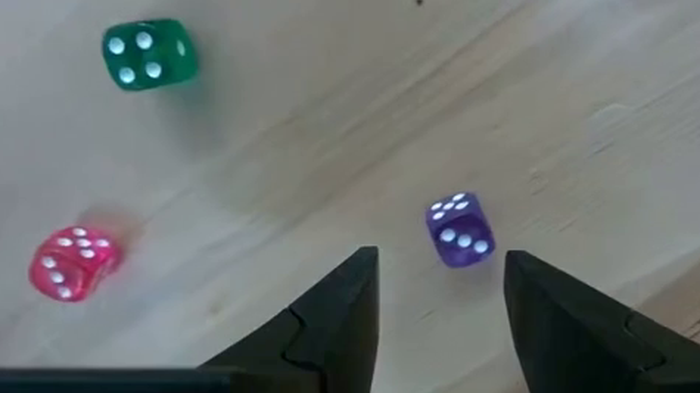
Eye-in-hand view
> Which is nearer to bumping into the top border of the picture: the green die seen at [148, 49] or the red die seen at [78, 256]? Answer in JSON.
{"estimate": "the green die"}
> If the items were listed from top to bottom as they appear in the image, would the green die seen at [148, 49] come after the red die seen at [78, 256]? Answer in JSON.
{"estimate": "no"}
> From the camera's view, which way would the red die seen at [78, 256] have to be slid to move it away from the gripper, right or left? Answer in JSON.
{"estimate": "left"}
